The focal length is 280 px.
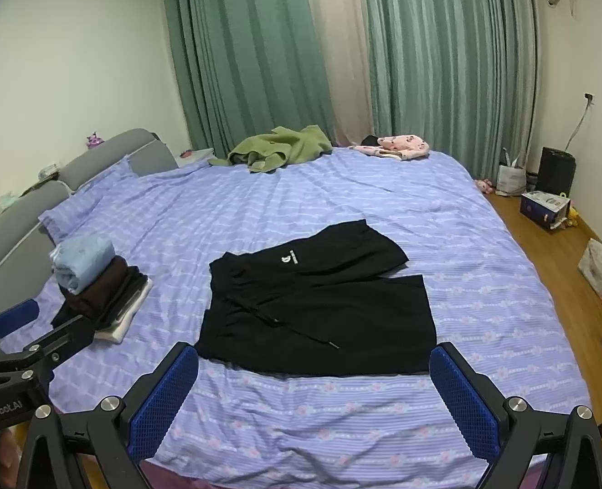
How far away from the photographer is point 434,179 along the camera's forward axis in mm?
1155

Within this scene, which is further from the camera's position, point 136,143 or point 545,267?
point 136,143

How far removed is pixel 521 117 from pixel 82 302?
310.8 centimetres

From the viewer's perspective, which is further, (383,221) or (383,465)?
(383,221)

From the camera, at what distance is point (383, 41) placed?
1.727 meters

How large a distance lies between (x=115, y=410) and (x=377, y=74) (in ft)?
7.928

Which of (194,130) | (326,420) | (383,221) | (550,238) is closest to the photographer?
(326,420)

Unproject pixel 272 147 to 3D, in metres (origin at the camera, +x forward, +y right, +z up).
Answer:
(1.498, -0.162, 0.537)

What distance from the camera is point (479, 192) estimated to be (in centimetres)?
103.9

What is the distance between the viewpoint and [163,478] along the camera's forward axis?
1.194 ft

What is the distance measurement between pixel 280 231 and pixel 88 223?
37.98 inches

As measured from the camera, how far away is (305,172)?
132.4cm

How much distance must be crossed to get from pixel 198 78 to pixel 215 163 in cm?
111.6

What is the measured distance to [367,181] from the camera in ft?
3.846

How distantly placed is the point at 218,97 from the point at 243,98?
23.0 centimetres

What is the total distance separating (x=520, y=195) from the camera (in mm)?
1976

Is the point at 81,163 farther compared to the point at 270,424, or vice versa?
the point at 81,163

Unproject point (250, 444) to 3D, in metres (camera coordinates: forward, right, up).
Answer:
(0.403, -0.094, -0.352)

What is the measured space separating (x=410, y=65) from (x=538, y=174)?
1463 mm

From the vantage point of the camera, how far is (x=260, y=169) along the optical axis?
4.755 feet

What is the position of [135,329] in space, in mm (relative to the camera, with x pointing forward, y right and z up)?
(660, -466, -229)

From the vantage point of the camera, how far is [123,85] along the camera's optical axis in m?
1.677

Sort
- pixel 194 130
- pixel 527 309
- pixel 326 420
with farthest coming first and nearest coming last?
1. pixel 194 130
2. pixel 527 309
3. pixel 326 420
